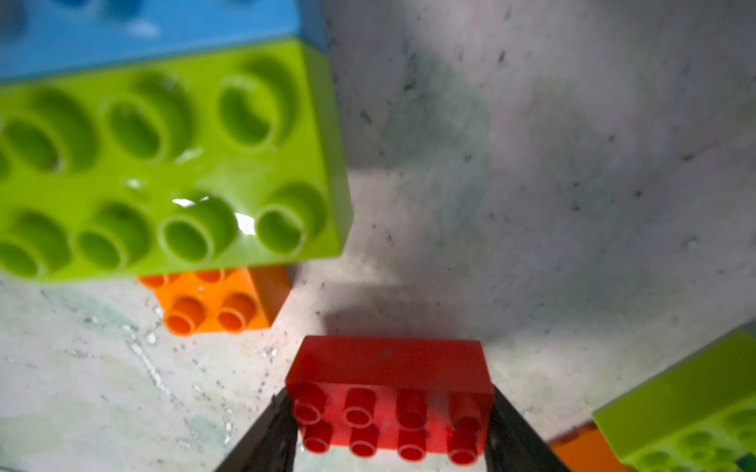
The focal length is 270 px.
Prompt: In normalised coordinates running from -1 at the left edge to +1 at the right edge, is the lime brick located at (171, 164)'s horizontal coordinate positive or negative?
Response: negative

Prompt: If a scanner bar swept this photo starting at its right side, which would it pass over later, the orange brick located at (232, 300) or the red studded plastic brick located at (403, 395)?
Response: the orange brick

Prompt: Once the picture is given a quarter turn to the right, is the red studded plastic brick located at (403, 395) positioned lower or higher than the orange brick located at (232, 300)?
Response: lower

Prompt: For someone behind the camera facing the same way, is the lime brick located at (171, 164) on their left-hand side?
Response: yes

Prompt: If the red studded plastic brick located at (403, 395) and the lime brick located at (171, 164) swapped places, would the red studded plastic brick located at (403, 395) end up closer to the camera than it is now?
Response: yes

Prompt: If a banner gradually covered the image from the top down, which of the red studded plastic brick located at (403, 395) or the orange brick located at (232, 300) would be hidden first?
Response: the orange brick

